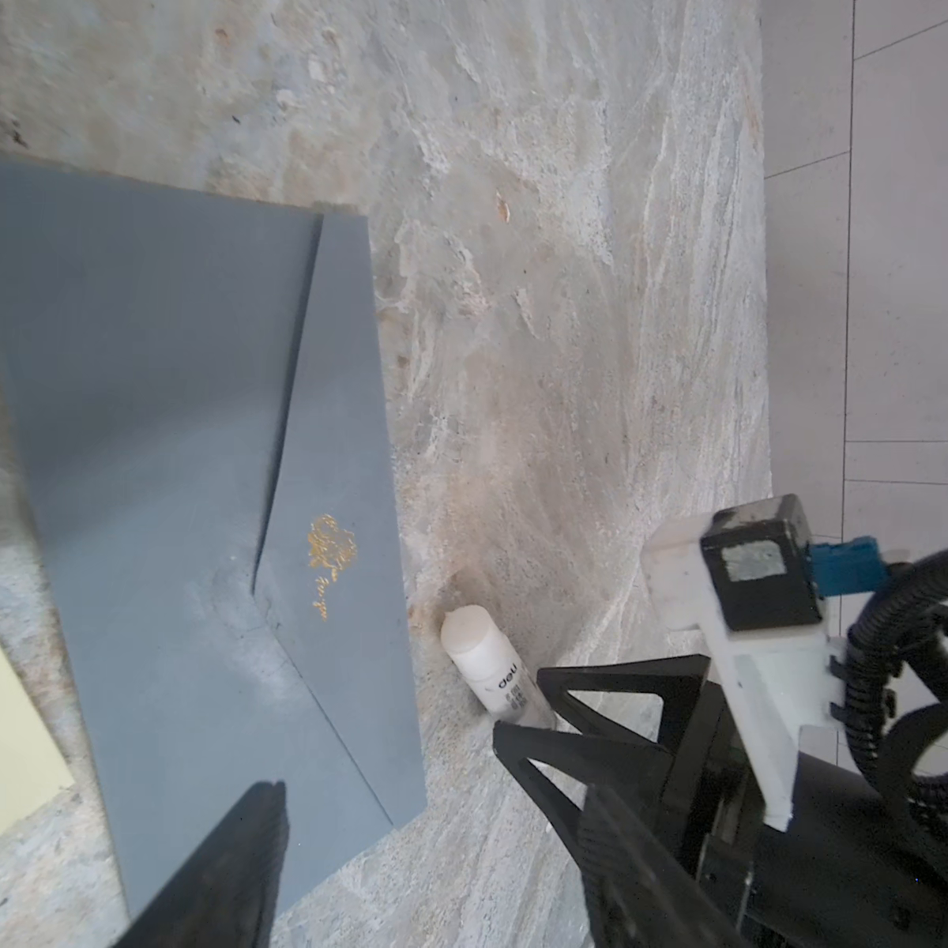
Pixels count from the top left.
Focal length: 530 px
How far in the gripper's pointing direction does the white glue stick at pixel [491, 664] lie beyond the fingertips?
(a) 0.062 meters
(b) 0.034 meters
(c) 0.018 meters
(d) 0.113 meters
d
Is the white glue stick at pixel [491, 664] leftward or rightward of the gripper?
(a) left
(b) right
b
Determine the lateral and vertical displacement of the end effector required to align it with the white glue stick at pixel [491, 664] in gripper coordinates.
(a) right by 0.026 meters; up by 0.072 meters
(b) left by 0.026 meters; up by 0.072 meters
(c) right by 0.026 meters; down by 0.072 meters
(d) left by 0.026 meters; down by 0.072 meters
c
